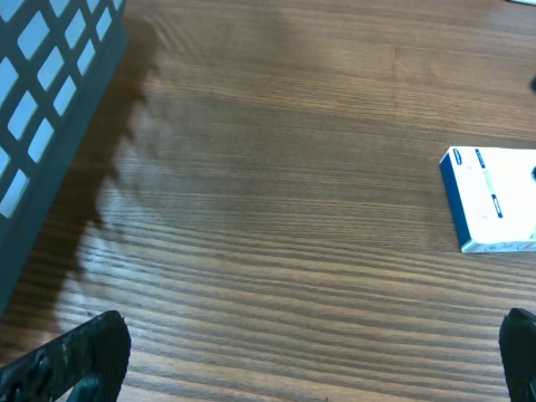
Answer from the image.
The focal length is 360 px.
The camera sees the white box at (513, 216) at a depth of 25.7 cm.
To grasp the white box at (513, 216), the jaws have to slide right.
